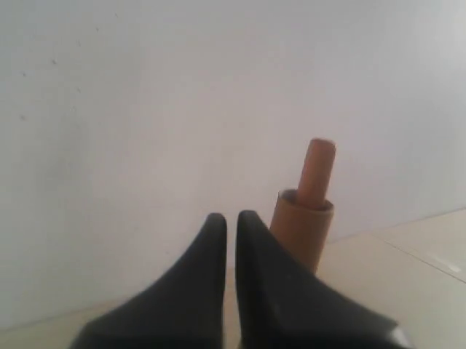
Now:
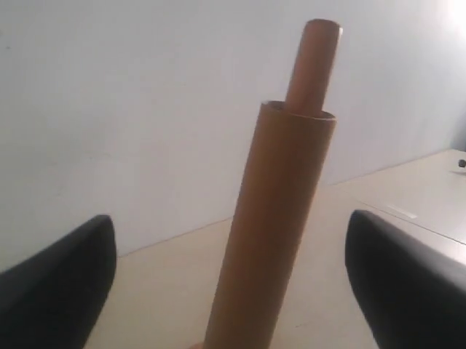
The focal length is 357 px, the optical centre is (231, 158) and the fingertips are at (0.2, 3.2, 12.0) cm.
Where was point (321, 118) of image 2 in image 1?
[320, 211]
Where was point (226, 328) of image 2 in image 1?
out of view
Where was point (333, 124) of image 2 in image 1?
[331, 215]
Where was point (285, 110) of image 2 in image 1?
[295, 201]
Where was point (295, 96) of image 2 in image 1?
[304, 188]
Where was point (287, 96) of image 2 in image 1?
[299, 187]
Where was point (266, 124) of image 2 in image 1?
[281, 213]
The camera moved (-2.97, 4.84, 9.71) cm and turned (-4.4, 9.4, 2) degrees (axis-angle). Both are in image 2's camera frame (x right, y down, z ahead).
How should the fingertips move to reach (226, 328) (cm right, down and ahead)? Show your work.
Match in image 1: out of view, so can't triangulate
Estimated depth ≈ 26.4 cm
Right of the camera ≈ -0.4 cm
Down from the camera ≈ 12.4 cm
From the fingertips = (right, down, depth) - fingertips = (-0.4, 12.4, 26.4) - (0.2, 3.2, 12.0) = (-0.6, 9.2, 14.4) cm
Between the fingers? no
